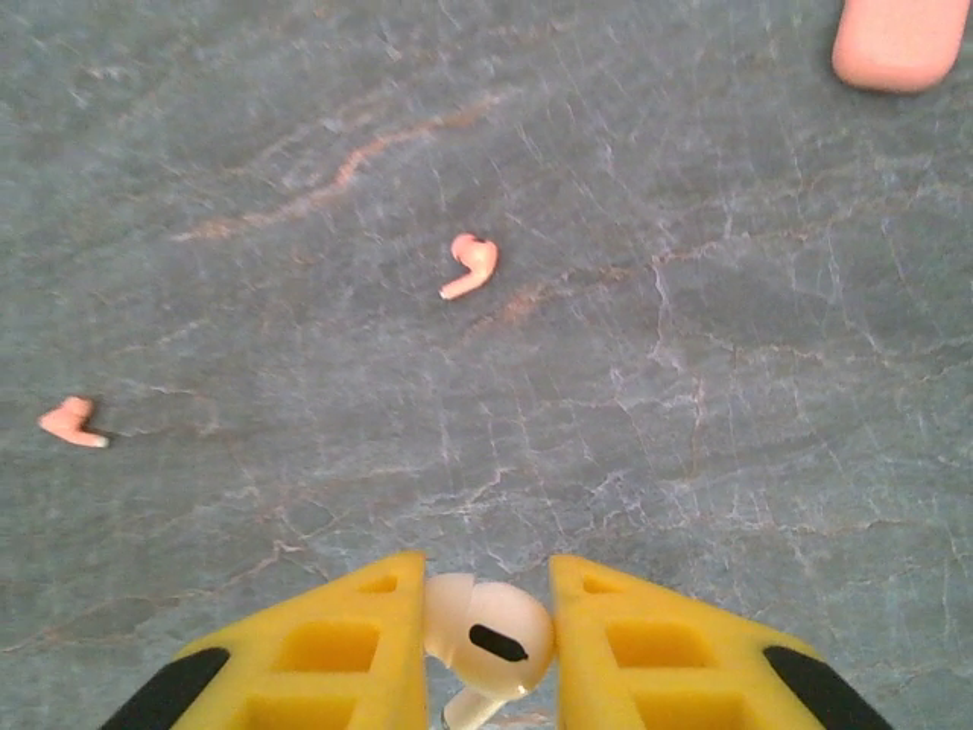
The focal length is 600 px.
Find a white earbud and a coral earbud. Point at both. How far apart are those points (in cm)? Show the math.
White earbud: at (488, 630), depth ≈ 8.5 cm
Coral earbud: at (478, 254), depth ≈ 26.1 cm
Gap in the image plane ≈ 8.5 cm
Depth gap = 26.1 − 8.5 = 17.6 cm
Straight-line distance = √(gap in the image plane² + depth gap²) = √(8.5² + 17.6²) = 19.5 cm
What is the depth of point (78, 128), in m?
0.333
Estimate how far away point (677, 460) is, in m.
0.240
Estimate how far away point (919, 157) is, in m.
0.244
